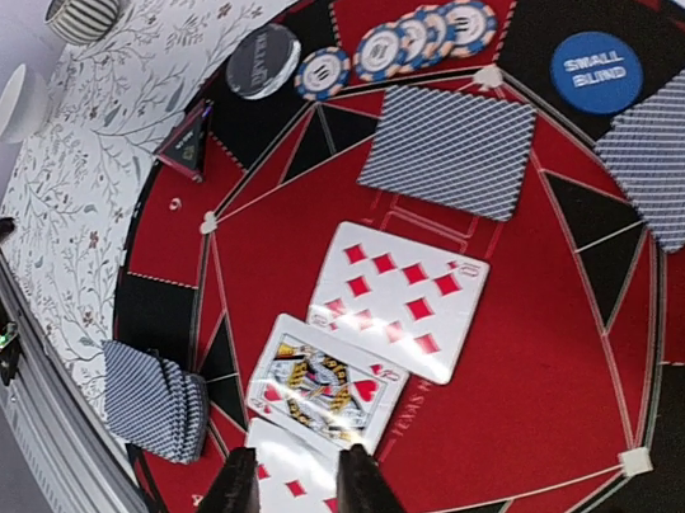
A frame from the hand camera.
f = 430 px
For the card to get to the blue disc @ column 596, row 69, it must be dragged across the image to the right.
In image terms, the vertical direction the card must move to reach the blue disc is up.
